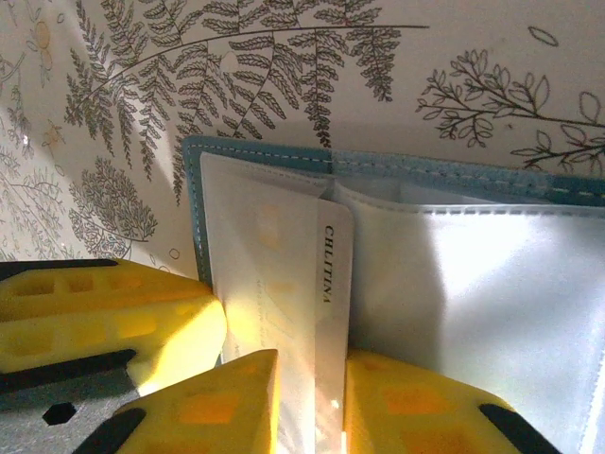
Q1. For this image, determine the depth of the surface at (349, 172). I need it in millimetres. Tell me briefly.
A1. Somewhere near 90 mm.

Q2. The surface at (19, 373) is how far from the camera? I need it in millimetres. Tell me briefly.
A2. Close to 79 mm.

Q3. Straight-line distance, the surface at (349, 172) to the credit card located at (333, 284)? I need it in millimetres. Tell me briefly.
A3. Estimated: 27 mm.

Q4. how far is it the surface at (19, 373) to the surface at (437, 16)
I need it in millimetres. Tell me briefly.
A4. Straight line: 115 mm.

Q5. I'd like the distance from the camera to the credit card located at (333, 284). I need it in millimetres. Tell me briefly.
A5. About 83 mm from the camera.

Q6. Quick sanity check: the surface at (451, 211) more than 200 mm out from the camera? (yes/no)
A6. No

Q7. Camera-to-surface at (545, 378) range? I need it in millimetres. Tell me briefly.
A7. 75 mm.

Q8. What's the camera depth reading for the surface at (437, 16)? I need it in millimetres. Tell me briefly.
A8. Roughly 74 mm from the viewpoint.

